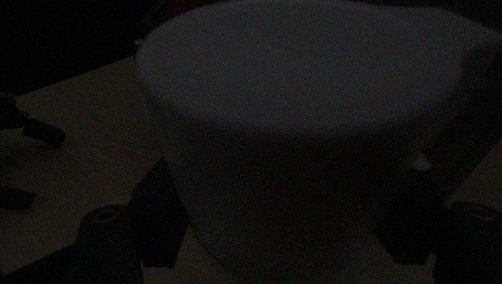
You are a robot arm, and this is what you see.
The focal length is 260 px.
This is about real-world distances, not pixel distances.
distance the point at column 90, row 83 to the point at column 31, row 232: 24.9 cm
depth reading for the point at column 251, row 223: 5.7 cm
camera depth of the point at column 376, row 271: 17.8 cm
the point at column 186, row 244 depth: 19.0 cm
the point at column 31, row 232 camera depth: 19.7 cm
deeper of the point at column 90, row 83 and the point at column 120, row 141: the point at column 90, row 83
